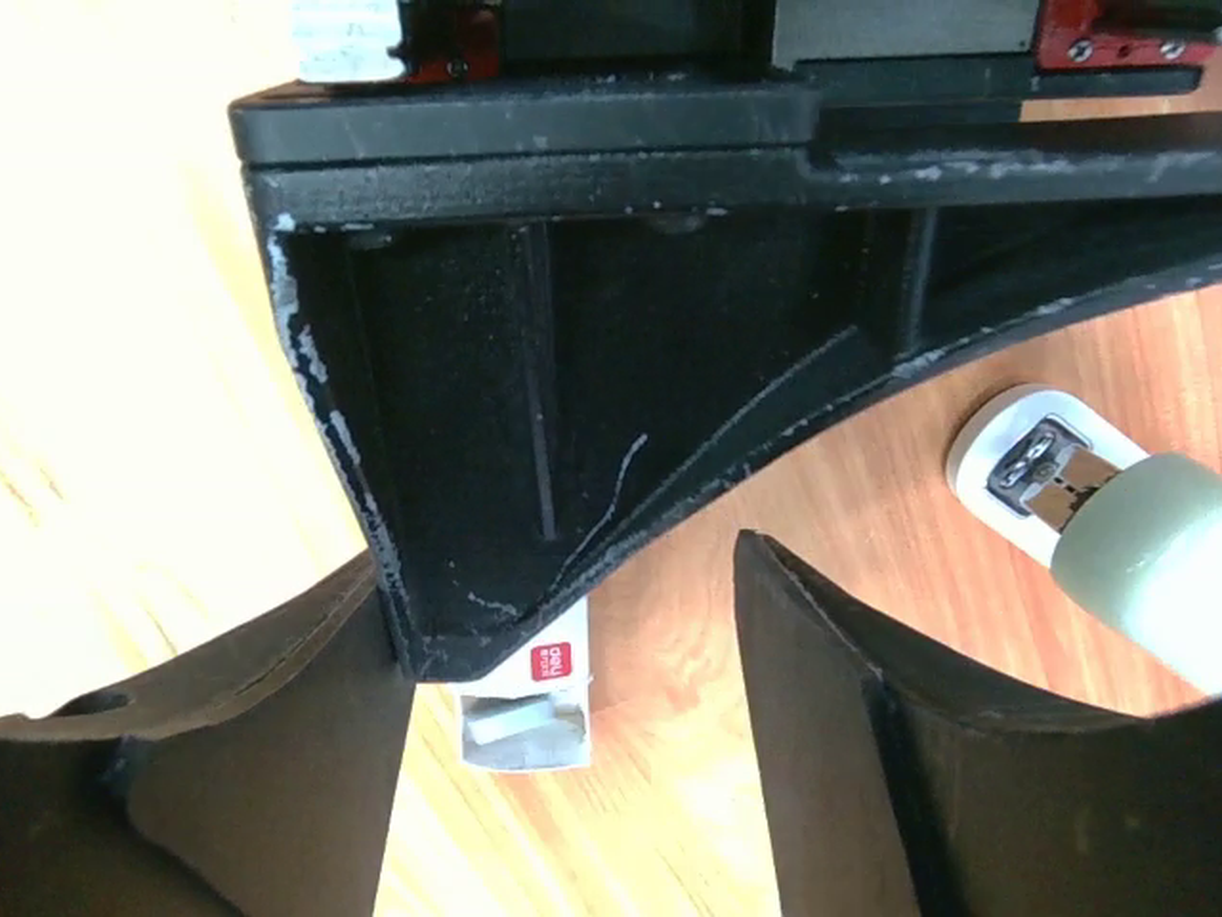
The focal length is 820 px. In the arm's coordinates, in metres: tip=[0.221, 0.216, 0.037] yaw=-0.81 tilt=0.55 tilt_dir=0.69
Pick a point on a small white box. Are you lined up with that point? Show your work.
Small white box: at (526, 705)
Where the gripper would land: (550, 499)
Error right in the picture: about -0.006 m
Error up in the picture: about -0.040 m
Picture right, in the arm's axes = (cos(yaw), sin(yaw)) = (cos(-0.81), sin(-0.81)) = (0.689, -0.724)
Picture up, in the arm's axes = (-sin(yaw), cos(yaw)) = (0.724, 0.689)
Move = error right * picture right + error up * picture up = -0.006 * (0.689, -0.724) + (-0.040) * (0.724, 0.689) = (-0.033, -0.023) m
Target = tip + move = (0.221, 0.216) + (-0.033, -0.023) = (0.188, 0.193) m
Distance to move = sqrt((-0.033)^2 + (-0.023)^2) = 0.040 m
Lined up (within 0.02 m)? 0.040 >= 0.02, so no
